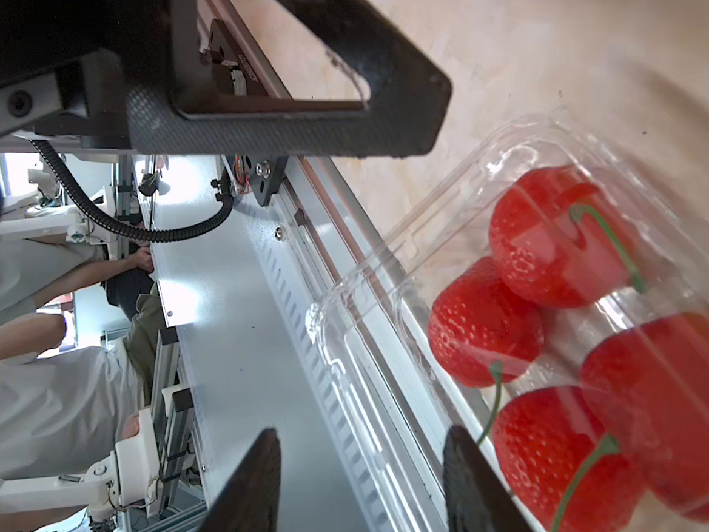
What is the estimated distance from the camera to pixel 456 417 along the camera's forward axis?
0.624 feet

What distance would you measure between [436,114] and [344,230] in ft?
0.557

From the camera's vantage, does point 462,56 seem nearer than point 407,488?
Yes

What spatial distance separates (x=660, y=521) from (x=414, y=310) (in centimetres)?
11.0

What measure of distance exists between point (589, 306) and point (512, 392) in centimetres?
4.4

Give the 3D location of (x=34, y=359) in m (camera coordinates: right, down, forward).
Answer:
(-0.924, 0.246, 1.205)

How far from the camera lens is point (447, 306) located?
0.145 meters

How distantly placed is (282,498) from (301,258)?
20.9 cm

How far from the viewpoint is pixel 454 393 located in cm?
18.9

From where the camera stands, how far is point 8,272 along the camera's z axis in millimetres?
1485

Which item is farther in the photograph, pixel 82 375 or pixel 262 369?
pixel 82 375

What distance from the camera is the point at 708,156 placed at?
10.5cm

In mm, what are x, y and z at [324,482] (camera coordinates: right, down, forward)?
(-21, 140, 301)

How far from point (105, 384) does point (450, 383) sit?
1.298 meters

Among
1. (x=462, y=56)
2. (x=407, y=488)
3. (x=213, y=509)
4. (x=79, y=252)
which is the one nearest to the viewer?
(x=213, y=509)

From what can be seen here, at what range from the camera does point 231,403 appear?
18.25 inches

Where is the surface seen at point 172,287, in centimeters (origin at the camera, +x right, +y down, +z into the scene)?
(-29.5, 3.0, 66.5)

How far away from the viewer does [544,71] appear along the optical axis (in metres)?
0.136

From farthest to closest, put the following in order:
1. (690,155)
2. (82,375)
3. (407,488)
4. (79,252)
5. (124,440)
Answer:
(79,252), (82,375), (124,440), (407,488), (690,155)

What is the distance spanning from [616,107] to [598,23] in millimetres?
25

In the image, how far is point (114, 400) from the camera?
3.933 ft

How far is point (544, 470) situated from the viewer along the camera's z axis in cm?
12.2

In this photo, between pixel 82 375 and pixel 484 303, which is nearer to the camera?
pixel 484 303
